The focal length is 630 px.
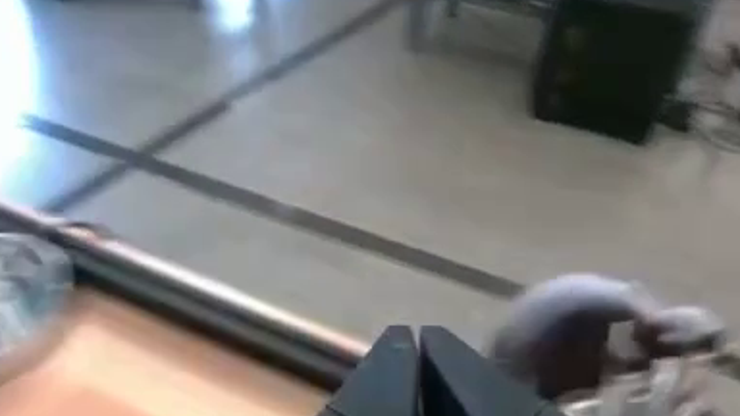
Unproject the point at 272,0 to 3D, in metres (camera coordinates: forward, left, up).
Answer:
(3.327, 0.506, 1.072)

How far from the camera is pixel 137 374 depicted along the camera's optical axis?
313mm

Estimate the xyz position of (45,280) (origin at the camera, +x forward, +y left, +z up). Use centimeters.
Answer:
(33.7, 17.7, -3.9)

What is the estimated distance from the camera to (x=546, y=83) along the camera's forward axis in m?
2.42

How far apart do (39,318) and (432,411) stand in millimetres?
293

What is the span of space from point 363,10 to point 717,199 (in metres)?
1.98

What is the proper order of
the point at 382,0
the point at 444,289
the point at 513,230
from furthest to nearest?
the point at 382,0 > the point at 513,230 > the point at 444,289

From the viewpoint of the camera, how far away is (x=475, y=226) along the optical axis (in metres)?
1.87

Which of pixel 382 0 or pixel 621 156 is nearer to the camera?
pixel 621 156

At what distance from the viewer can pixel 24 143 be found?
80.99 inches

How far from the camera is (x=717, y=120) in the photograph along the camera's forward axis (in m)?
2.60

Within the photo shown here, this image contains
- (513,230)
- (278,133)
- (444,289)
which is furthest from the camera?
(278,133)

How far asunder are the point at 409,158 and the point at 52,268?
184.1 centimetres

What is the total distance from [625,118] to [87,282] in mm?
2333

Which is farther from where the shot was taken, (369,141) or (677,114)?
(677,114)

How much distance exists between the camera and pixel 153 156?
2.04m

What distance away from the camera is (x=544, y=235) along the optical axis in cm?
185.8

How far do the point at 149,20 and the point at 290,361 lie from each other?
3.02 m

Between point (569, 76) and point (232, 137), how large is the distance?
126.0 cm

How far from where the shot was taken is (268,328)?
12.85 inches

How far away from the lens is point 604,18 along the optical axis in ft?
7.36

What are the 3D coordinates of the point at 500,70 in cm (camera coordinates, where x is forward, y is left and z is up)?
(281.6, -57.5, 60.6)

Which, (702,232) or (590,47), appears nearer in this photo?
(702,232)
